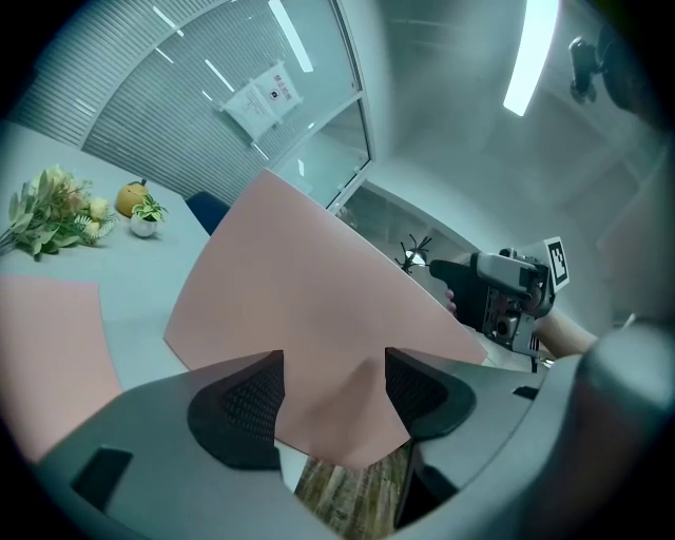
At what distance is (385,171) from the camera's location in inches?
80.23

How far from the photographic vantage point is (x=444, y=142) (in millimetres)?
1798

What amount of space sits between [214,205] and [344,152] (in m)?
1.566

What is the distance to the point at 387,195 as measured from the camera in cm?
206.9

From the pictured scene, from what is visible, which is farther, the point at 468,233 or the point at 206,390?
the point at 468,233

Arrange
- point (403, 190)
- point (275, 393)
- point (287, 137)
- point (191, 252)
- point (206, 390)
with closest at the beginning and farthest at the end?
point (206, 390)
point (275, 393)
point (191, 252)
point (287, 137)
point (403, 190)

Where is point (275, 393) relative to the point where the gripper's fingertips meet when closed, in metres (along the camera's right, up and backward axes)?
(-0.041, -0.012, 0.038)

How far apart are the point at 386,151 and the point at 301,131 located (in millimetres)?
1501

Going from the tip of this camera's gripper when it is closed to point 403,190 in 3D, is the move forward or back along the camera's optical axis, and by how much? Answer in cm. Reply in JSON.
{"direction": "forward", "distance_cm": 181.2}

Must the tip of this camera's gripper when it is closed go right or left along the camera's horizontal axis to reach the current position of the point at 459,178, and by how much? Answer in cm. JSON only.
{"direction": "right", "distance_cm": 173.2}

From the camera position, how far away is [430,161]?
1.873 metres

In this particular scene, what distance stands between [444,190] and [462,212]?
1.274 feet

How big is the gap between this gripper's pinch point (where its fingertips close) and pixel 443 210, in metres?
2.303

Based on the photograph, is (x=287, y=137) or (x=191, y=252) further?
(x=287, y=137)

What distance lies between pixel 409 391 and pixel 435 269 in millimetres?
187

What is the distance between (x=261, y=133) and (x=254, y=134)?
0.049m

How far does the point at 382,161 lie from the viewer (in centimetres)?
203.4

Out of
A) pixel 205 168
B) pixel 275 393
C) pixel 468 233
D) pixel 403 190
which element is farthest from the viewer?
pixel 403 190

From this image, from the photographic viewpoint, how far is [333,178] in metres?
1.823

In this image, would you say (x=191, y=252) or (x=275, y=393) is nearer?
(x=275, y=393)

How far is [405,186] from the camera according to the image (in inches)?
75.77

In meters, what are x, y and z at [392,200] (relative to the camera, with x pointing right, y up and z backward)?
(0.808, 1.032, -2.085)

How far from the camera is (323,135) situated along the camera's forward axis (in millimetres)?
1270

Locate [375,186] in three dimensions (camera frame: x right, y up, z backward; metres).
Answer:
(0.565, 1.235, -2.057)

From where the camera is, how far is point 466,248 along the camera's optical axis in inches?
67.97

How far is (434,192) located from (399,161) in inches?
28.19

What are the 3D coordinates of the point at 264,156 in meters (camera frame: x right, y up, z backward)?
(-0.528, 0.862, -0.964)
